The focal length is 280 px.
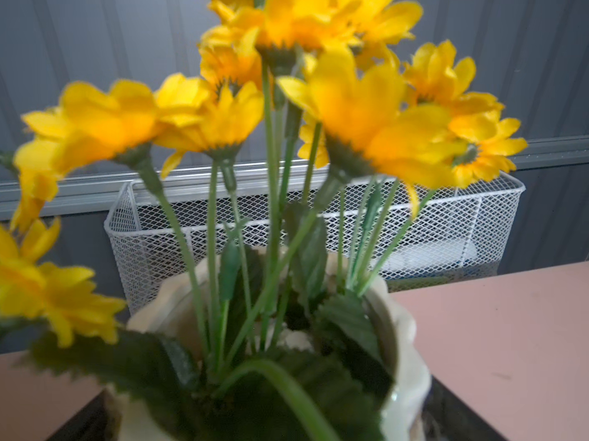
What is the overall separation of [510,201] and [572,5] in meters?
0.272

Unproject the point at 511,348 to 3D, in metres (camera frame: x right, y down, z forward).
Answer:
(0.127, 0.071, 0.175)

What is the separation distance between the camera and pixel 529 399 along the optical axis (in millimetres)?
147

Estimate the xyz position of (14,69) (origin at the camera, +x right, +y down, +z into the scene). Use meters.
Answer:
(-0.259, -0.130, 0.242)

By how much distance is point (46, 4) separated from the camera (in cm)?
23.2

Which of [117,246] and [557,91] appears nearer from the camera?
[117,246]

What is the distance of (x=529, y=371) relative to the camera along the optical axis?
0.529 feet

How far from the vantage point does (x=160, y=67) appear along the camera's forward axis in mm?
271

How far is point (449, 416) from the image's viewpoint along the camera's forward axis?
0.077 m

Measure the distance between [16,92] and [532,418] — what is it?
17.26 inches

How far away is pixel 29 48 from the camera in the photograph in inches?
9.42

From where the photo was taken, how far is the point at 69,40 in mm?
245

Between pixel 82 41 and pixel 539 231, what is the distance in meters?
0.697

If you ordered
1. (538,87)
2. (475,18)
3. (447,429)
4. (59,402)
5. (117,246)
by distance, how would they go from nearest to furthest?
1. (447,429)
2. (59,402)
3. (117,246)
4. (475,18)
5. (538,87)

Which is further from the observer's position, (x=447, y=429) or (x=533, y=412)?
(x=533, y=412)

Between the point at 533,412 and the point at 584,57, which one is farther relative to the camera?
the point at 584,57

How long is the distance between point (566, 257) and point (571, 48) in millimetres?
359

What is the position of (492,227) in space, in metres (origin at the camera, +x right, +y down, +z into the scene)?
(0.200, 0.007, 0.302)

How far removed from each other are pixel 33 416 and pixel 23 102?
0.876 ft

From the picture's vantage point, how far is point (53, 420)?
127mm

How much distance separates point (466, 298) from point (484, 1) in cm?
32.3

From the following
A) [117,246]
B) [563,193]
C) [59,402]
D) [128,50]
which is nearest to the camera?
[59,402]

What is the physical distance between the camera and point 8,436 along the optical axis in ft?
0.397
